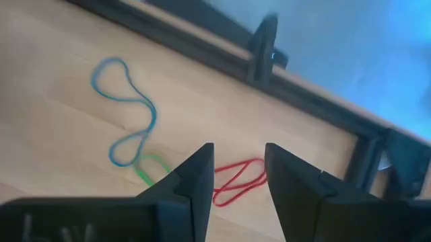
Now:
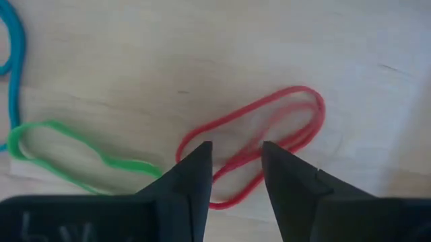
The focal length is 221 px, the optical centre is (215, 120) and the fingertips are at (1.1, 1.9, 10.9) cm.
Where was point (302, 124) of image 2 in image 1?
[257, 175]
